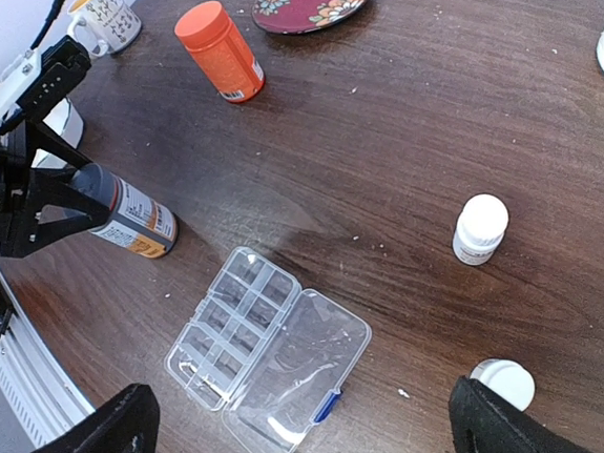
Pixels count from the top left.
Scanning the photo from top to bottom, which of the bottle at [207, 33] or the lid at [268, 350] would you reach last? the lid
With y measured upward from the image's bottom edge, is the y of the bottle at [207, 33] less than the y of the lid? no
